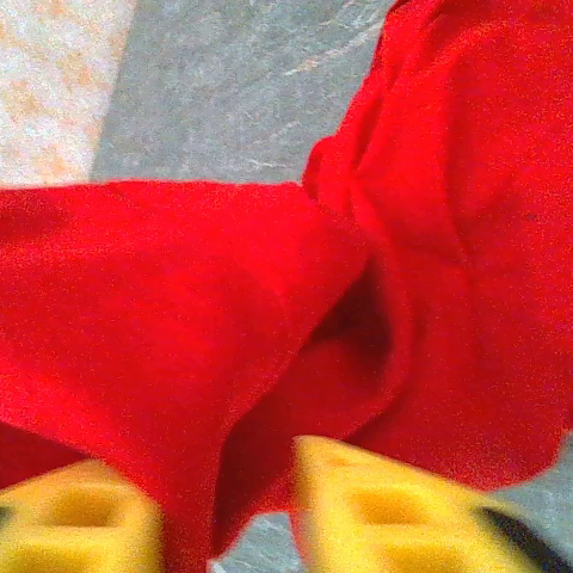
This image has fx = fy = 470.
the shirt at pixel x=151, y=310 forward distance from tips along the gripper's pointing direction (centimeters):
2.5
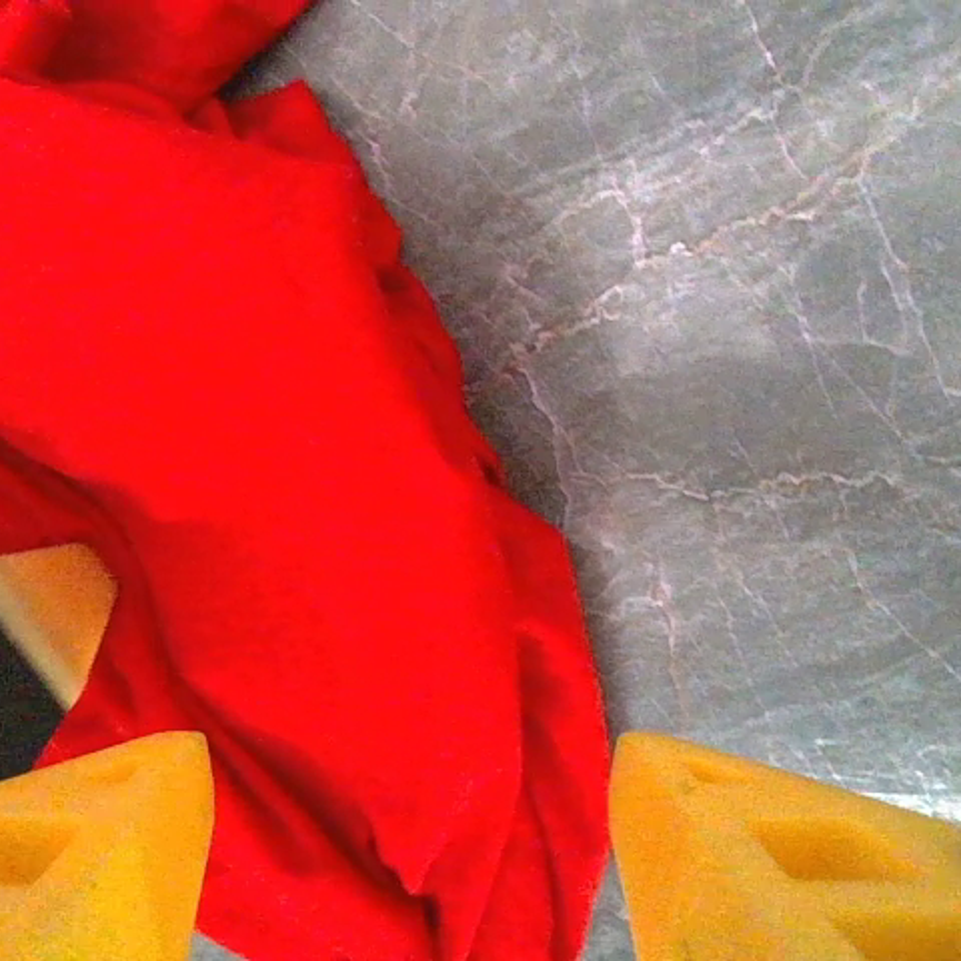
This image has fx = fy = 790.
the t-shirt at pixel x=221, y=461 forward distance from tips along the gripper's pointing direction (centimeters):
6.9
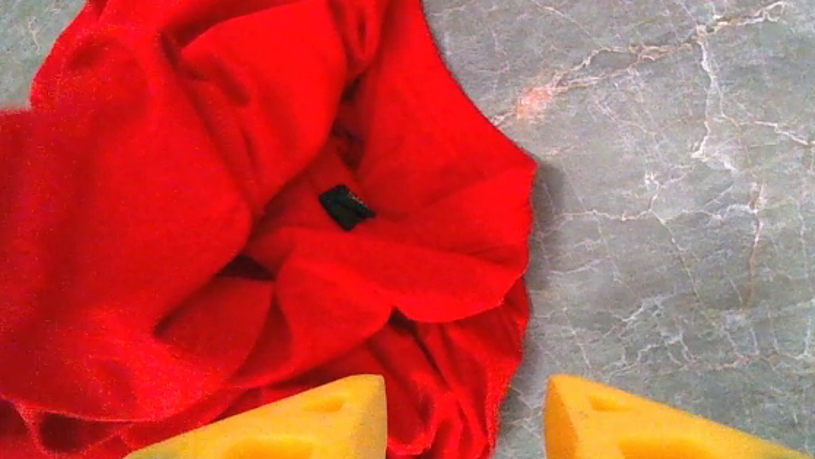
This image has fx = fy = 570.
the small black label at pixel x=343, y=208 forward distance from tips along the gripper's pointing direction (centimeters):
11.7
